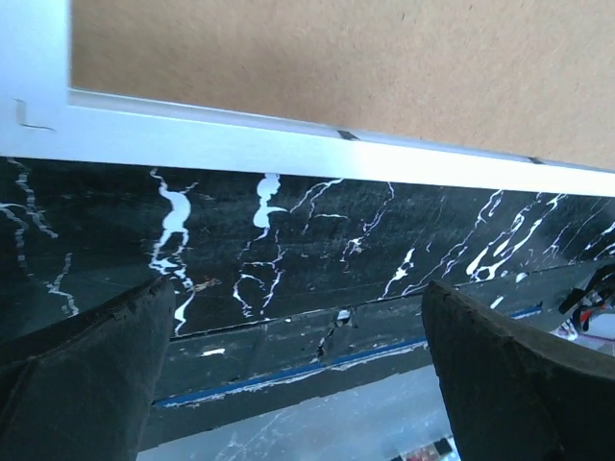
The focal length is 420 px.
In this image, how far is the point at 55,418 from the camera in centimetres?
7.7

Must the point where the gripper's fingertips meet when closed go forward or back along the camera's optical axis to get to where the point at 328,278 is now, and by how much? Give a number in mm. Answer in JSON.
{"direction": "forward", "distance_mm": 63}

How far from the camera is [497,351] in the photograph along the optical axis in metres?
0.09

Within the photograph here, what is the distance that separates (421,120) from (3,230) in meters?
0.14

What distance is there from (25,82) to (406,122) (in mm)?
107

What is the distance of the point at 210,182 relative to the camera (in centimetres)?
14.0

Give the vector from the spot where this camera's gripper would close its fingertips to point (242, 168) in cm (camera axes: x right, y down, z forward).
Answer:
(-1.5, -3.7, -2.7)

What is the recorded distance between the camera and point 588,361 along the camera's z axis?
7.5 cm

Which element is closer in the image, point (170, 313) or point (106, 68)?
point (106, 68)

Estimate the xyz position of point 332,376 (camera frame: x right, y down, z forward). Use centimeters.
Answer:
(1.8, 10.9, 31.0)

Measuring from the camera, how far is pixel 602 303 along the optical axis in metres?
0.41

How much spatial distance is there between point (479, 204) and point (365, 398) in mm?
241

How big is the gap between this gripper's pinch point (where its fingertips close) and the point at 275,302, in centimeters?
6.2

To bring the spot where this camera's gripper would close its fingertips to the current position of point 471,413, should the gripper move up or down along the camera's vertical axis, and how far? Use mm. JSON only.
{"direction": "down", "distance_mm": 28}

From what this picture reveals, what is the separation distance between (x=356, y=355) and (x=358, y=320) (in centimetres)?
5.1

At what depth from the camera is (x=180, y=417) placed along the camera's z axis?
0.853 feet

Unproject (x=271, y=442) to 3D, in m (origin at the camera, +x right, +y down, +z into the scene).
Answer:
(-0.033, 0.192, 0.372)

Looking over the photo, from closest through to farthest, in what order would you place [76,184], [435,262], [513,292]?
[76,184] → [435,262] → [513,292]

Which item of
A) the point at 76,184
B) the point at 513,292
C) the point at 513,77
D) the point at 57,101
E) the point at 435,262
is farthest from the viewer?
the point at 513,292

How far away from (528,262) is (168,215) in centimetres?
26.6

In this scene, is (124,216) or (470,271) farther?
(470,271)

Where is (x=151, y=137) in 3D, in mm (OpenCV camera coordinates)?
(-39, -23, 104)

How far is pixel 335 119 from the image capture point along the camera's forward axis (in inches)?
5.03

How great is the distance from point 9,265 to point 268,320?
0.398ft

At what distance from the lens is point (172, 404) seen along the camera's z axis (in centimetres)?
24.4

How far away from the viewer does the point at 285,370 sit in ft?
0.89

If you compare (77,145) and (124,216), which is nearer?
(77,145)
